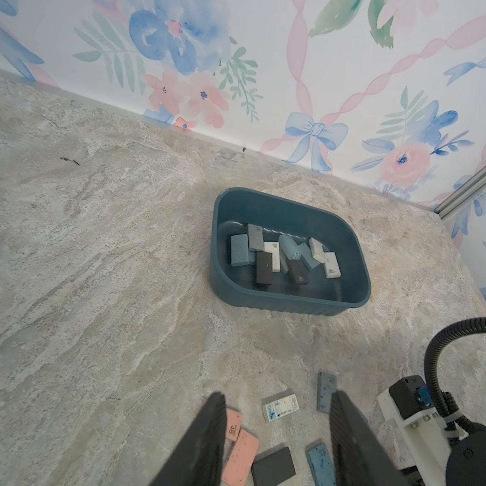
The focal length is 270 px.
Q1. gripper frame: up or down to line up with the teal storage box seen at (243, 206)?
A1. Down

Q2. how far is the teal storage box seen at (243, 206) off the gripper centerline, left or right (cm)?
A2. Left: 5.7 centimeters

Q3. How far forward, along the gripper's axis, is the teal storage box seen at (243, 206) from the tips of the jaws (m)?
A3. 0.340 meters

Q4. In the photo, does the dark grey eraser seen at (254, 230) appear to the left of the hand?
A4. Yes

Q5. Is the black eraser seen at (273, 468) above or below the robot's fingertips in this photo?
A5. Below

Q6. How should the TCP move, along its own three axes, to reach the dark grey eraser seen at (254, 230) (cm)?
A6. Left: 4.0 centimeters, down: 8.3 centimeters and forward: 32.9 centimeters

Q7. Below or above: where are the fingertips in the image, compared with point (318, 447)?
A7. Above

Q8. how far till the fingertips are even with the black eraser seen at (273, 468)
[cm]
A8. 9.4 centimeters

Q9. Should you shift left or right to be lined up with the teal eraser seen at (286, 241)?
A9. Right

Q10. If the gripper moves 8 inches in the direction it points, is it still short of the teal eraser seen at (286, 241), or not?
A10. Yes

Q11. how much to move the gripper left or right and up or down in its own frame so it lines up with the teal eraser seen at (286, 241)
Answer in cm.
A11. Right: 1.1 centimeters and down: 10.2 centimeters

